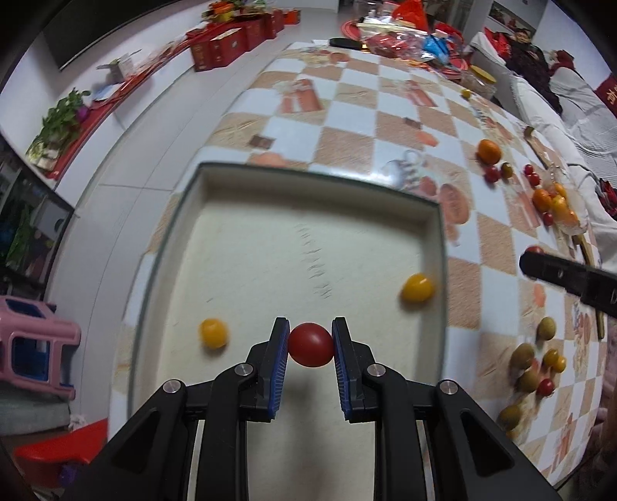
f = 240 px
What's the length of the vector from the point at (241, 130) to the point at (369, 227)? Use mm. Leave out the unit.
182
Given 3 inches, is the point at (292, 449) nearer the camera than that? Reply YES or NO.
NO
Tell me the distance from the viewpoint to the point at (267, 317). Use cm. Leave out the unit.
16.7
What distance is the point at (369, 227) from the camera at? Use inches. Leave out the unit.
7.7
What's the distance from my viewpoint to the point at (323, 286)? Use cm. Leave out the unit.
17.7
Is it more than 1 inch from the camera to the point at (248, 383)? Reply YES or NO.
YES
